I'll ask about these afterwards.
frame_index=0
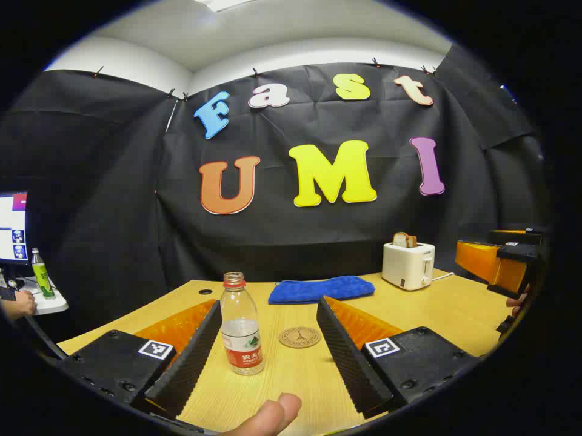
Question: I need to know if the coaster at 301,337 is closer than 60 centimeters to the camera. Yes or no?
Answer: yes

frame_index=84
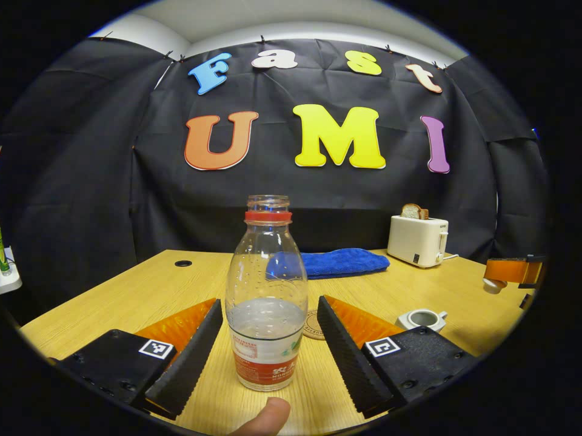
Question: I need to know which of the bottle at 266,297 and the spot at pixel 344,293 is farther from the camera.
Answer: the spot at pixel 344,293

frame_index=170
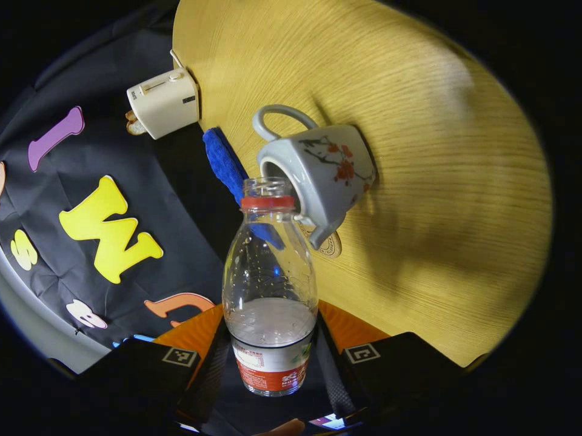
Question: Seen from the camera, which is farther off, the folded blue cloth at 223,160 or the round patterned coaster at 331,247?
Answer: the folded blue cloth

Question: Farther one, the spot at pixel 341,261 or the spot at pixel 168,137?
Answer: the spot at pixel 168,137

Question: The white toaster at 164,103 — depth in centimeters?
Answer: ~26.8 centimeters

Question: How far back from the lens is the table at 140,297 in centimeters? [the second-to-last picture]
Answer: ~25.8 centimeters

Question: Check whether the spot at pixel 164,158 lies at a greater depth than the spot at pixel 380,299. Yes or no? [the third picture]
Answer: yes

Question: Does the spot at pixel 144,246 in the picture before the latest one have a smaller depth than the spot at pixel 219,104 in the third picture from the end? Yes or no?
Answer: yes

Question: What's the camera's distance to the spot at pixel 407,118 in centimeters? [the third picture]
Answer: ~8.0 centimeters

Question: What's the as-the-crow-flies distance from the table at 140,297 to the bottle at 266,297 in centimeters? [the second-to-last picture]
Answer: ~33.3 centimeters

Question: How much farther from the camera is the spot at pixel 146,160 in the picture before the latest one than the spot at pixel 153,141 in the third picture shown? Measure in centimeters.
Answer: 15.1 centimeters

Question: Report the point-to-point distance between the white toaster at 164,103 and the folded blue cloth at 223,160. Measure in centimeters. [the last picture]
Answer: ~20.8 centimeters

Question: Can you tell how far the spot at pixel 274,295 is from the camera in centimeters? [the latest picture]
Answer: ~8.8 centimeters

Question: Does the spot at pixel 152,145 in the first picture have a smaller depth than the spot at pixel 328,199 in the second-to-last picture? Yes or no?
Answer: no

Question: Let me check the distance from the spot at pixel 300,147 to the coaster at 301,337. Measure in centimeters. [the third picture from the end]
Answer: ~75.1 centimeters

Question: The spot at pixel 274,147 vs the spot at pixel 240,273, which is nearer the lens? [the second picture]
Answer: the spot at pixel 240,273

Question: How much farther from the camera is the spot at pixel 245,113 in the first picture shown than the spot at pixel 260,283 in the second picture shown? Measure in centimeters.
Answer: 75.4 centimeters

